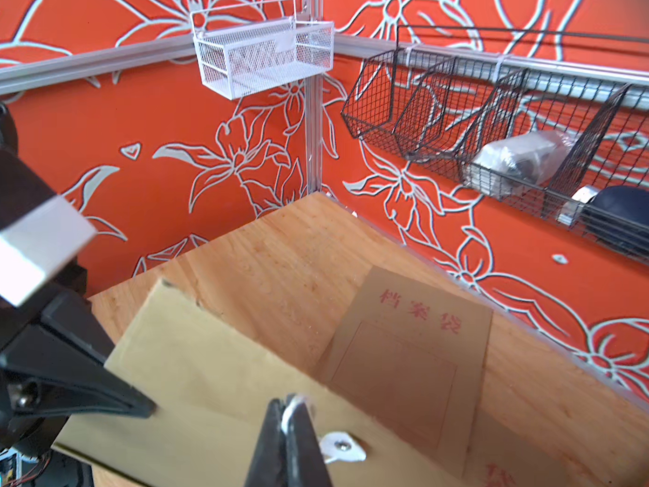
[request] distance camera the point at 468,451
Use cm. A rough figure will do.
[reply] 47
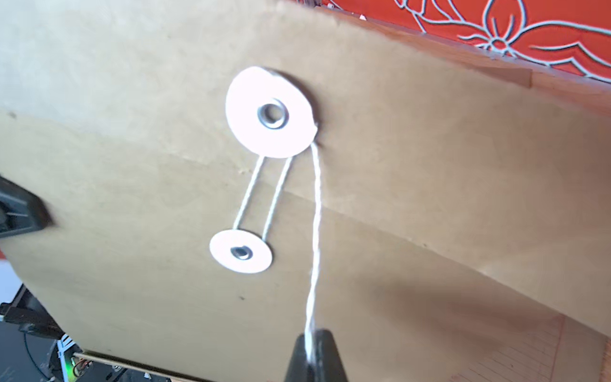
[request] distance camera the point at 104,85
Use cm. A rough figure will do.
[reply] 9
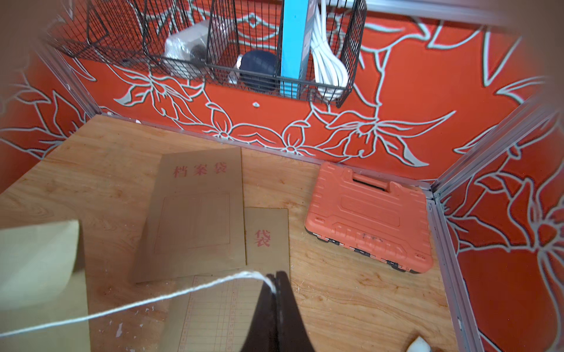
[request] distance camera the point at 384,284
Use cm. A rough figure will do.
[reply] 43
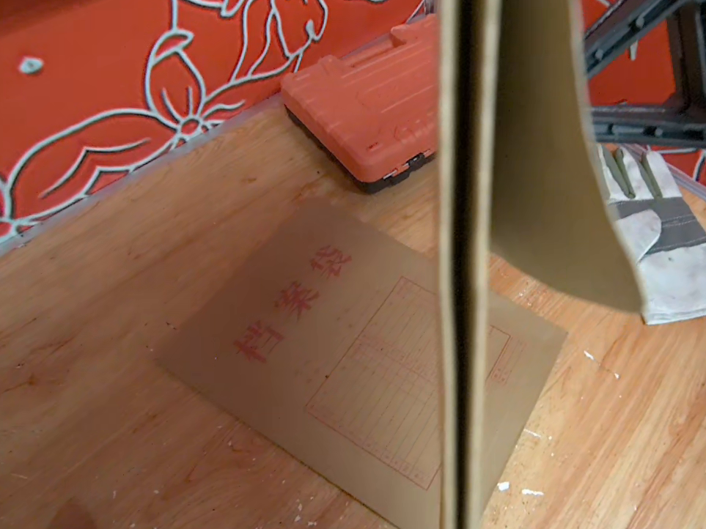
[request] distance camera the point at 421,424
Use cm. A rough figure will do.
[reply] 45
